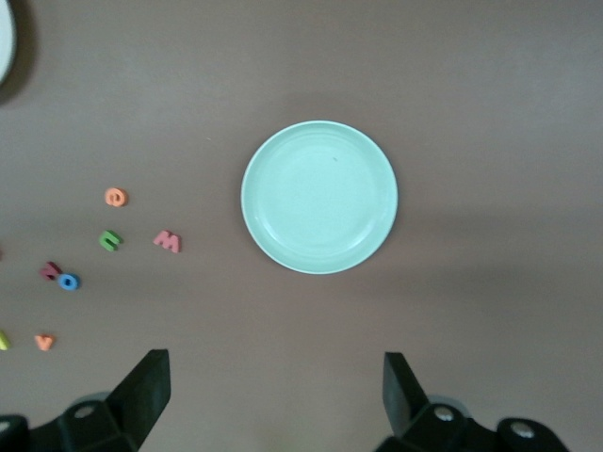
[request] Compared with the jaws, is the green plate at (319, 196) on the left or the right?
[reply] Right.
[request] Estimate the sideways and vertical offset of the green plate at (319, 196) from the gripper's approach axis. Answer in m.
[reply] 0.035 m right, 0.063 m up.
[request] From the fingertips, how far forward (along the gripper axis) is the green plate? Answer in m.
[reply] Around 0.330 m.
